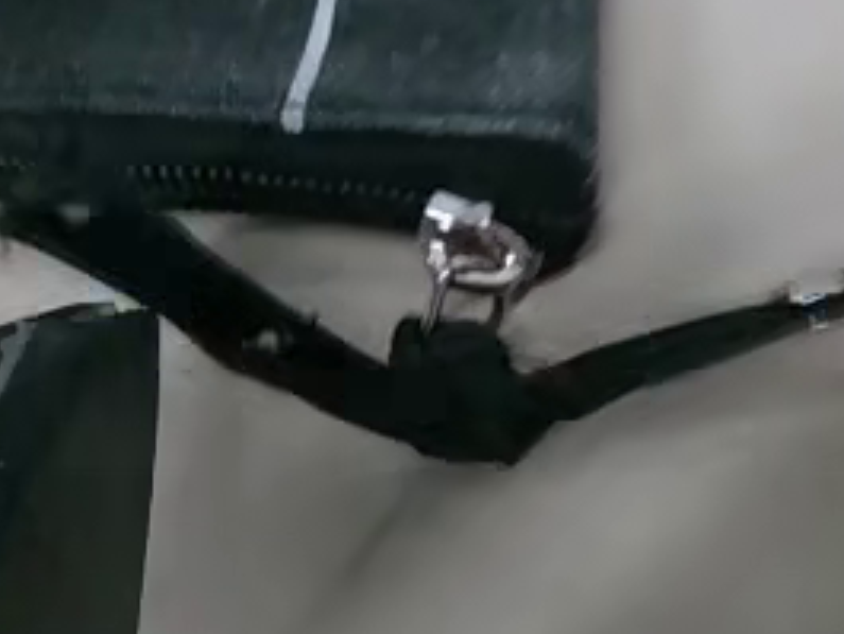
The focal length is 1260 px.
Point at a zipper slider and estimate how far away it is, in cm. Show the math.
Position in the image: (466, 253)
Edge pixels: (423, 255), (538, 261)
Span in the image = sqrt((538 - 423)^2 + (261 - 255)^2) = 115 px
Physical span: about 1.1 cm
Depth = focal length * physical span / span in the image = 1260 * 1.1 / 115 = 12.1 cm
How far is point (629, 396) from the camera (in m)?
0.120
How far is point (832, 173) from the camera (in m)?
0.131
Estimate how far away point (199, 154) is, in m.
0.128
